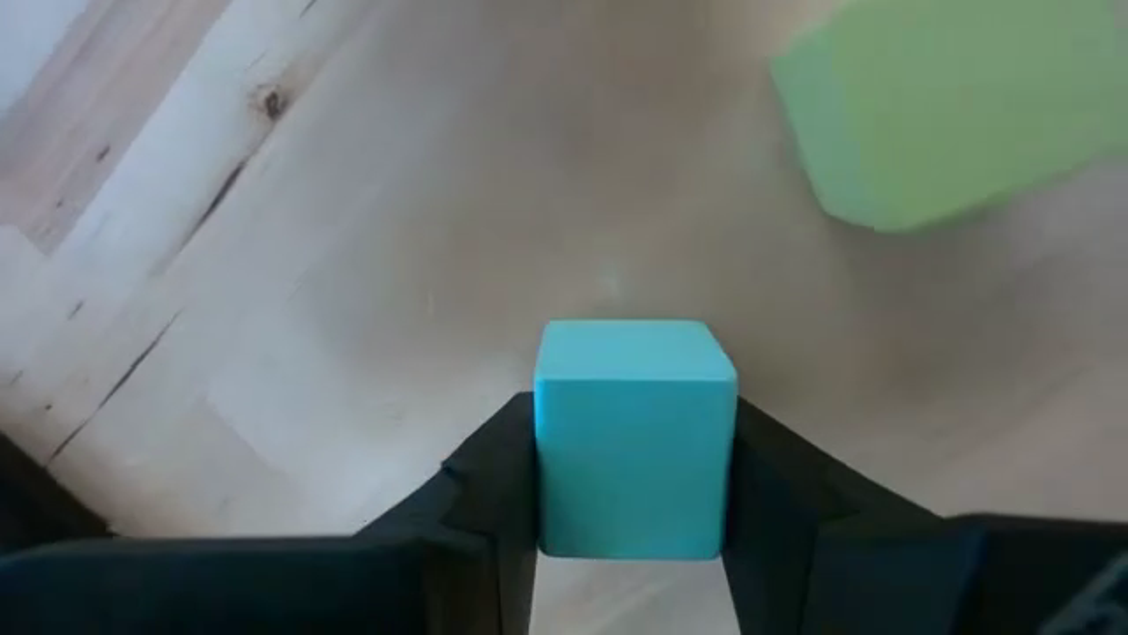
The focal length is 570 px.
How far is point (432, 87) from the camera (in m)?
0.107
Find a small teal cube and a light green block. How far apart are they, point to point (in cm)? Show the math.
Small teal cube: at (637, 376), depth ≈ 8.3 cm
Light green block: at (954, 96), depth ≈ 6.8 cm
Gap across the image ≈ 5.0 cm
Depth gap = 8.3 - 6.8 = 1.5 cm
Straight-line distance = sqrt(gap across the image^2 + depth gap^2) = sqrt(5.0^2 + 1.5^2) = 5.2 cm
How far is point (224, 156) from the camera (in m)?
0.116
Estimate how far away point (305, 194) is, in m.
0.117
